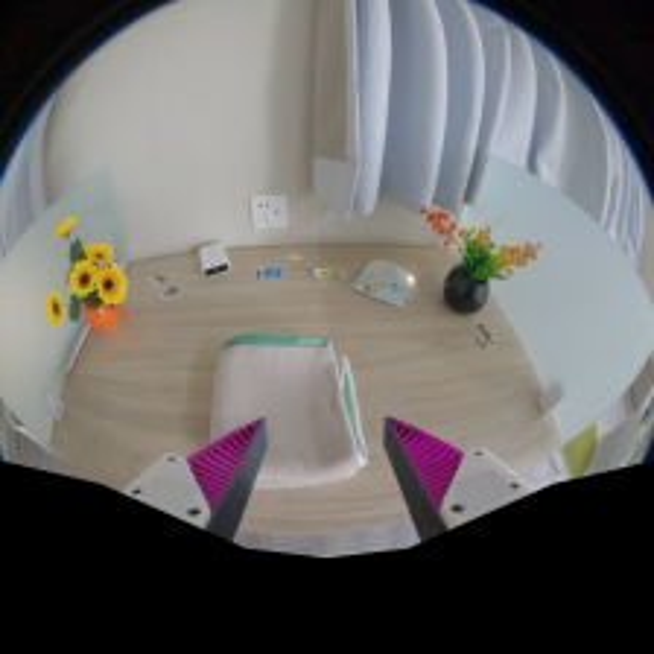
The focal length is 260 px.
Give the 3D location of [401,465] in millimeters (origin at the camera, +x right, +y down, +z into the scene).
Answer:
(37, 70, 111)

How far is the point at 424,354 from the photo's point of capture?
0.419 metres

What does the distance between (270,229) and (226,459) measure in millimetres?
590

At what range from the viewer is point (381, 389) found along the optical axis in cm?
37.1

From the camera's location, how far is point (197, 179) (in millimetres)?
469

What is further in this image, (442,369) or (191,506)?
(442,369)

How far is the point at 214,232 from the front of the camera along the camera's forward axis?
1.911ft

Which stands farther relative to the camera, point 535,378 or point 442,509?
point 535,378

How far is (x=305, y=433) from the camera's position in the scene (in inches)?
11.38

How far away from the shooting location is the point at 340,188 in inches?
15.52

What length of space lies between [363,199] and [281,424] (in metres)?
0.390

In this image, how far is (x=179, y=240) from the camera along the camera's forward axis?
580 millimetres

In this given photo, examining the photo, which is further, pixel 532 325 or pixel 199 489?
pixel 532 325

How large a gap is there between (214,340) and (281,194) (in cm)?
36.4

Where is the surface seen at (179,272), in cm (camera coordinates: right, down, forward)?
(-36.4, -13.1, 54.4)

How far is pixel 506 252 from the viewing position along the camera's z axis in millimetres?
359

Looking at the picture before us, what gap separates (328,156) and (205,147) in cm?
29.0

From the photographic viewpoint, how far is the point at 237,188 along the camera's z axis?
1.665 feet

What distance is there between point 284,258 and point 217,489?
0.562 metres

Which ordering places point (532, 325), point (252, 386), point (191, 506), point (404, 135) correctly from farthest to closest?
point (532, 325), point (404, 135), point (252, 386), point (191, 506)

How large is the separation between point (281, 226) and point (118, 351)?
480 millimetres

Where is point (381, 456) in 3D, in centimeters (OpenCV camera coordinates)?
(7.1, 17.2, 30.1)

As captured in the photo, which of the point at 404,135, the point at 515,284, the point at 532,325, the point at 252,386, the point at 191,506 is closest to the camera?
the point at 191,506
